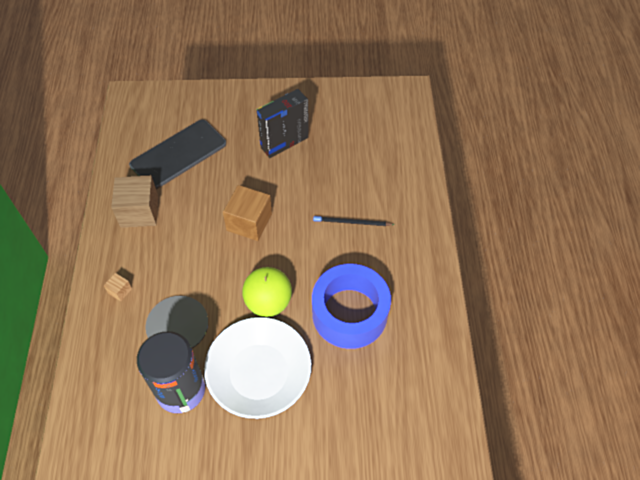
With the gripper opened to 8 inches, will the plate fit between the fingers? Yes
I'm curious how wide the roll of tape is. 4 inches
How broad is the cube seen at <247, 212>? 3 inches
